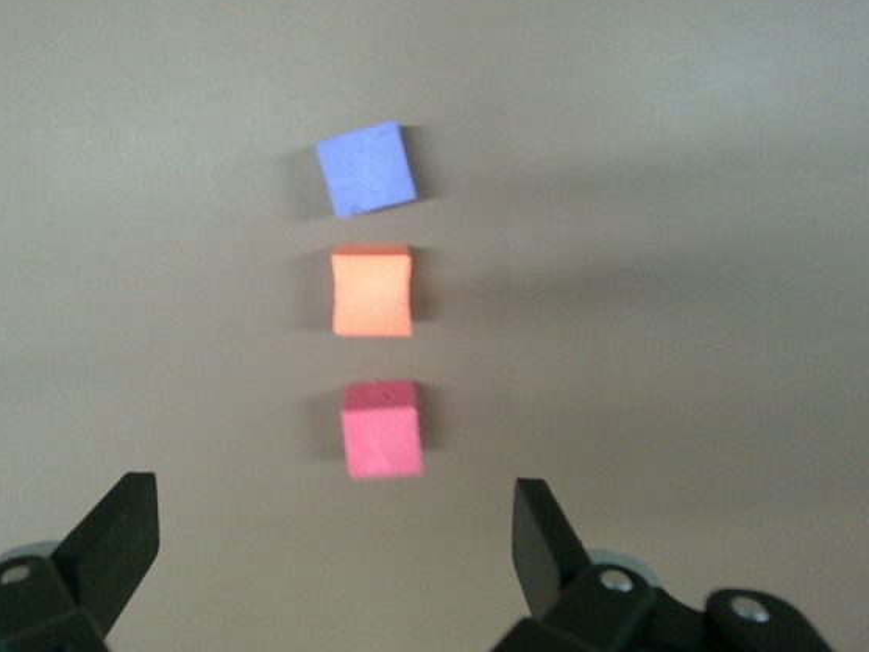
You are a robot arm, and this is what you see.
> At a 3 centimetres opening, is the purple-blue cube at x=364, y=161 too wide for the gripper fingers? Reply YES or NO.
YES
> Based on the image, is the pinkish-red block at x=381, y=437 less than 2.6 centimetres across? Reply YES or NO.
NO
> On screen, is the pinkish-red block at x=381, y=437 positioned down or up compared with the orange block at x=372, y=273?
down
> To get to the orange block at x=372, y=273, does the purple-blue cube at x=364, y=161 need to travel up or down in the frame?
down
